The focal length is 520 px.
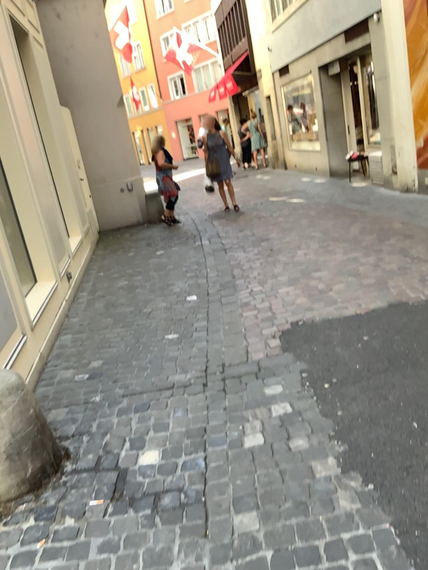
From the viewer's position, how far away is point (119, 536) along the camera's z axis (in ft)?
6.23

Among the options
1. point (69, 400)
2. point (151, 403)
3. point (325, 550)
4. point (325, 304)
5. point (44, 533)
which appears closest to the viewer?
point (325, 550)

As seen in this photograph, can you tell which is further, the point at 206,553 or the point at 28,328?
the point at 28,328

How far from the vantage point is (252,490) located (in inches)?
79.4

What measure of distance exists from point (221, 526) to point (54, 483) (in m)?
0.82

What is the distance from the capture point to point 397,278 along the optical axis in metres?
3.98

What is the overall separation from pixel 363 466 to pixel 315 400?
0.55 meters

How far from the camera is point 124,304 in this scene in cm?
467

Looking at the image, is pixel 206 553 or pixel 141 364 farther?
pixel 141 364

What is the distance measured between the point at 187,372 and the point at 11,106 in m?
2.98

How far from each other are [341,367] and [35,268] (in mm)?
2635

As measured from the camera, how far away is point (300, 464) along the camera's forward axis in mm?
2104

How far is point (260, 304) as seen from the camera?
13.3 ft

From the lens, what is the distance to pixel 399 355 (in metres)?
2.78

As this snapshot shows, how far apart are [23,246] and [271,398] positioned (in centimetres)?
245

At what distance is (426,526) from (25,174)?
3.99 metres

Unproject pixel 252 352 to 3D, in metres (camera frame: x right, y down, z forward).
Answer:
(0.24, 0.43, 3.24)

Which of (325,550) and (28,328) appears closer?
(325,550)

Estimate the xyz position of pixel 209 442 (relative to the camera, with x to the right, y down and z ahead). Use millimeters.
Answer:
(-22, 723, 2382)

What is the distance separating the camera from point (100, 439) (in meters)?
2.55

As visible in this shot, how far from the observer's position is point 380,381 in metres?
2.57

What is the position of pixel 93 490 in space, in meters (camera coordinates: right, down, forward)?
(-0.51, 0.86, 2.17)

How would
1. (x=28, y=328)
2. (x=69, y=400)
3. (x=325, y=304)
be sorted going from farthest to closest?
(x=325, y=304)
(x=28, y=328)
(x=69, y=400)
